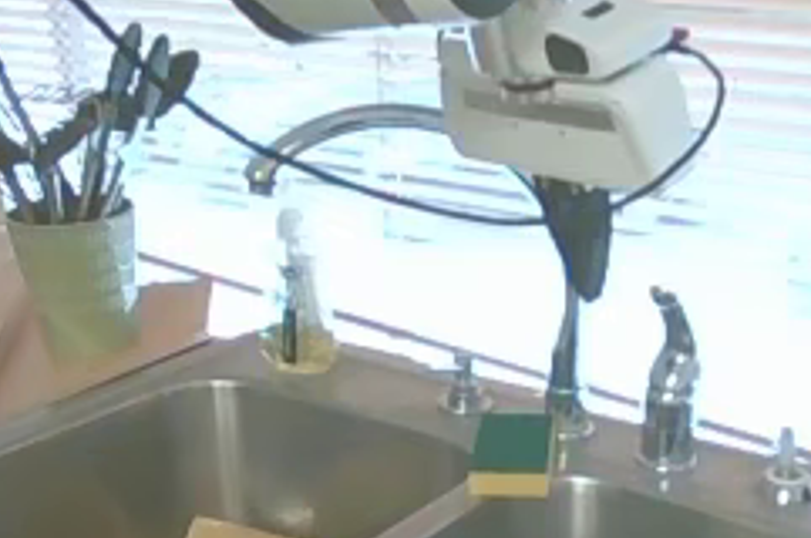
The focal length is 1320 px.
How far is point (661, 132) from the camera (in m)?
0.775
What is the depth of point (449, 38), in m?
0.887
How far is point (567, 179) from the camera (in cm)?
85.8
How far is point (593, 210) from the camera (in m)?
0.868
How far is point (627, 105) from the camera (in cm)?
75.9
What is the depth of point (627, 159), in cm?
79.0
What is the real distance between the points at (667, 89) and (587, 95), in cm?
4.8
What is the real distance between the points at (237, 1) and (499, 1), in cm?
15.3
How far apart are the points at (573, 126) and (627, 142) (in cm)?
4.8
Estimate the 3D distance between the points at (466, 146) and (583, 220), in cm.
10.9
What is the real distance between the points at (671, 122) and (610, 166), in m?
0.048
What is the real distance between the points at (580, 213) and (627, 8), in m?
0.141
